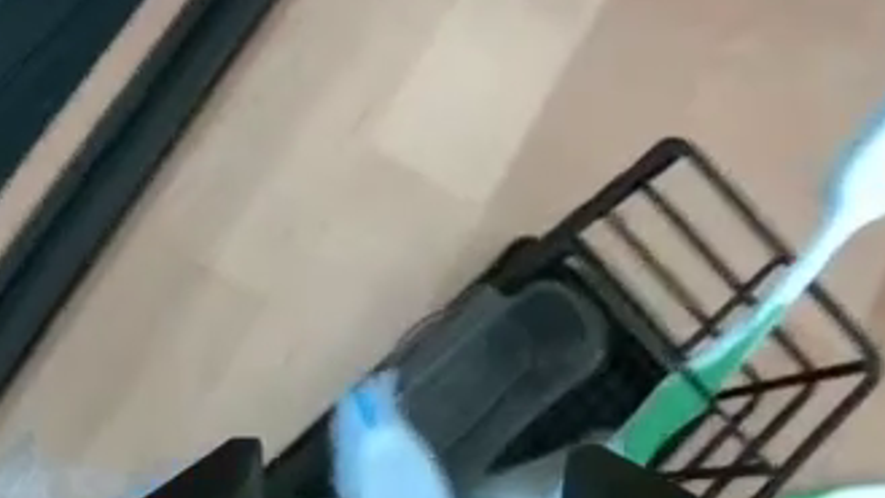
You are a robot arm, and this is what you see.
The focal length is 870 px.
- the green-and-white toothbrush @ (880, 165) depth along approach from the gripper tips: 9 cm
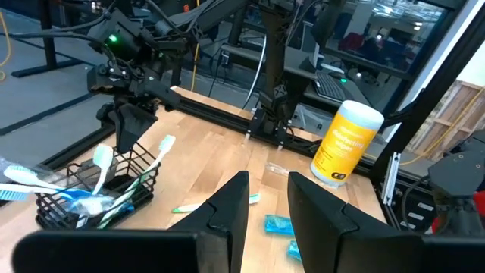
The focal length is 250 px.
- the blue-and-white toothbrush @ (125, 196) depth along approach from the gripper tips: 24 cm
